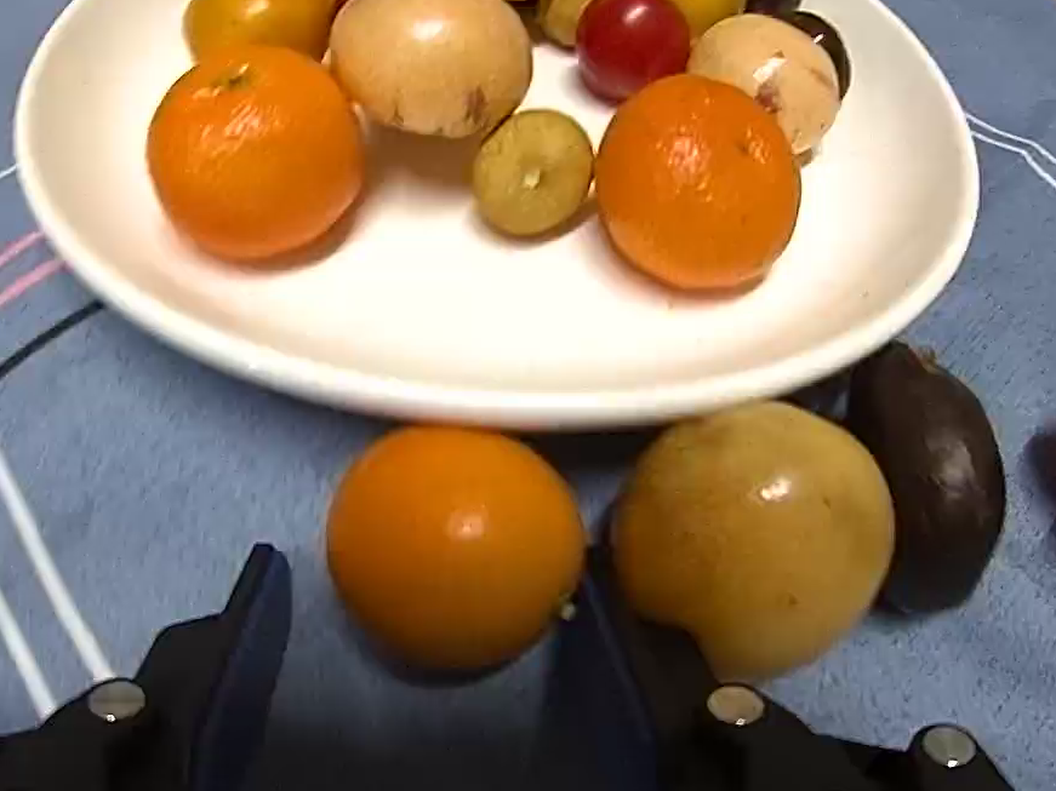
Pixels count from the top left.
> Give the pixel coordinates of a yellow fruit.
(758, 536)
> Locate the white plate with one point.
(885, 330)
